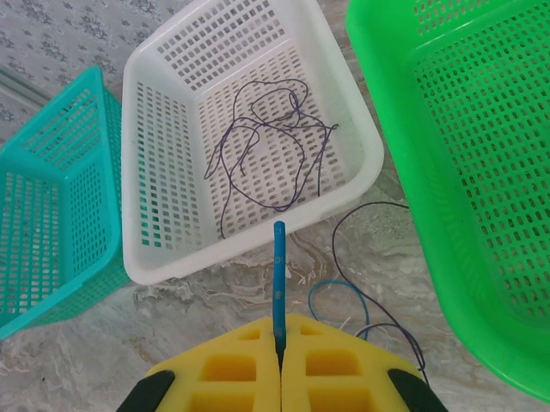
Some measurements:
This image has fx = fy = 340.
<question>in the picture how much farther away the spot at pixel (484, 273) is than the spot at pixel (305, 330)
Report lengths in centimeters.</question>
<answer>Around 18.5 cm, I think.</answer>
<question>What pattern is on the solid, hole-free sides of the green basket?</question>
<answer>The green basket's sides aren't solid; they are perforated with many small holes.</answer>
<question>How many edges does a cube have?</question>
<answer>A cube has 12 edges.</answer>
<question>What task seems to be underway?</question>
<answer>Sorting cords into baskets</answer>
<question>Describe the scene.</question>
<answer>Three perforated plastic baskets, one teal, one white and one green, sit on a marbled surface. The white one holds tangled dark cord, and more dark and blue cord lies on the surface. A yellow gripper at the bottom of the view has a thin blue strand at its jaws.</answer>
<question>Is the distance from the camera to the spot at pixel (225, 70) smaller than the distance from the camera to the spot at pixel (46, 315)?</question>
<answer>no</answer>
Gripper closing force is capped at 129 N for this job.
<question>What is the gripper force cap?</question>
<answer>129 N</answer>
<question>In this picture, how far from the camera is the white basket located at (133, 172) in centimeters?</question>
<answer>Roughly 37.9 cm.</answer>
